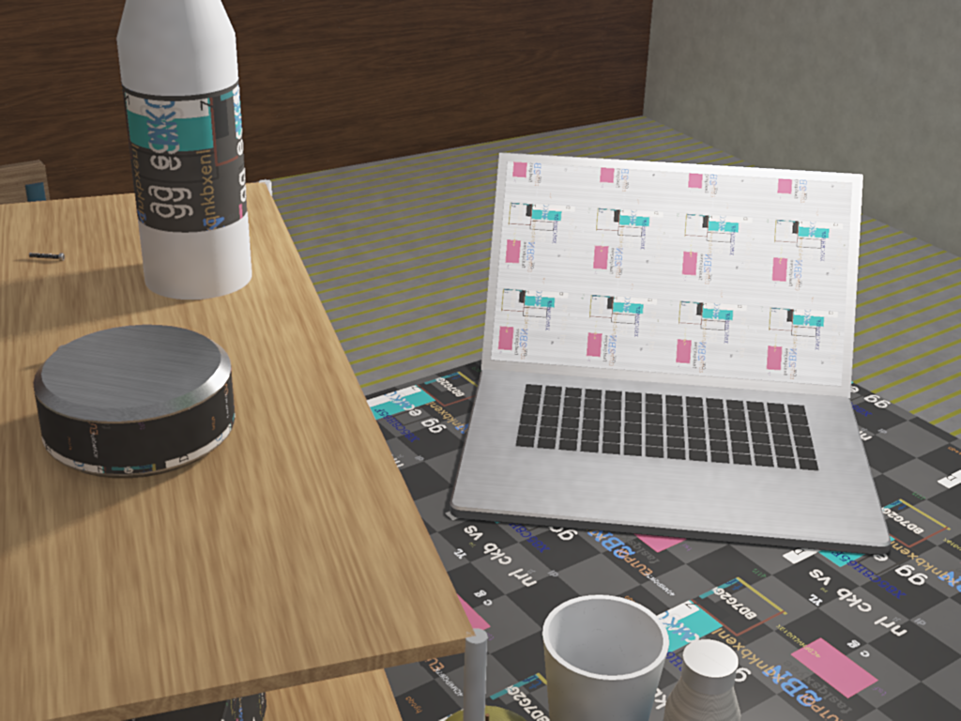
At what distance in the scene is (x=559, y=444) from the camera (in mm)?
1101

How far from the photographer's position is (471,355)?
3.194 meters

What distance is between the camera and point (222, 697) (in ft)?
1.405

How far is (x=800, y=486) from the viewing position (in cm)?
105.4

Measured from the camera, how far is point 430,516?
1023mm

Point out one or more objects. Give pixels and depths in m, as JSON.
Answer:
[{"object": "can", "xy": [134, 401], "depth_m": 0.523}]

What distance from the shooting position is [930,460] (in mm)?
1117

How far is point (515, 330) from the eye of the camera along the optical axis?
1222mm

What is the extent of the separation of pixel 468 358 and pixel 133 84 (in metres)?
2.550

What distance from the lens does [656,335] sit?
1211 millimetres

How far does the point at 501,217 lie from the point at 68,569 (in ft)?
2.653

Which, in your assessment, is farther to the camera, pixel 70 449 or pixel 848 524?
pixel 848 524

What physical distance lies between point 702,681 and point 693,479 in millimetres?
390

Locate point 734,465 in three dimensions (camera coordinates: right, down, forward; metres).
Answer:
(0.220, 0.091, 1.080)

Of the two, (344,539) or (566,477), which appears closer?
(344,539)

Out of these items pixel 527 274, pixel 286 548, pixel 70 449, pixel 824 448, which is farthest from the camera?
pixel 527 274

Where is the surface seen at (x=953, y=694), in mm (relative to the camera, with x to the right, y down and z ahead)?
(325, 229, 856)

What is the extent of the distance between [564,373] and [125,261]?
1.863 ft
